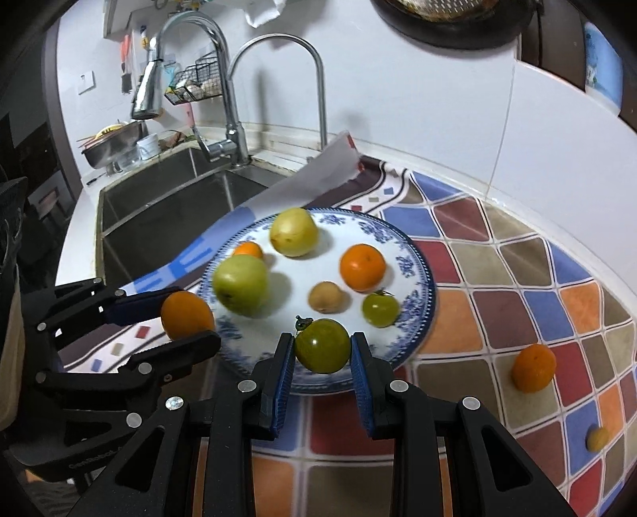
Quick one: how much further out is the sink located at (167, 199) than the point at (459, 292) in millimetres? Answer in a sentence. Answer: The extra depth of the sink located at (167, 199) over the point at (459, 292) is 218 millimeters.
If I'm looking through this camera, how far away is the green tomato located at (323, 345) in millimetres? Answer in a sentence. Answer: The picture puts the green tomato located at (323, 345) at a depth of 107 millimeters.
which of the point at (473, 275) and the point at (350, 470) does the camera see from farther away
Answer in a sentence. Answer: Ranking the point at (473, 275) and the point at (350, 470) by depth, the farther comes out as the point at (473, 275).
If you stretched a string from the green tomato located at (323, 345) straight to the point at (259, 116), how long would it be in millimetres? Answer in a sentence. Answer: The green tomato located at (323, 345) and the point at (259, 116) are 599 millimeters apart.
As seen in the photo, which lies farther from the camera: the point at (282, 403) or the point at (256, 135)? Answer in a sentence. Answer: Of the two, the point at (282, 403) and the point at (256, 135), the farther is the point at (256, 135).
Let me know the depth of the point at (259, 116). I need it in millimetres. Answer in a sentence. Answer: Seen from the camera, the point at (259, 116) lies at a depth of 503 millimeters.
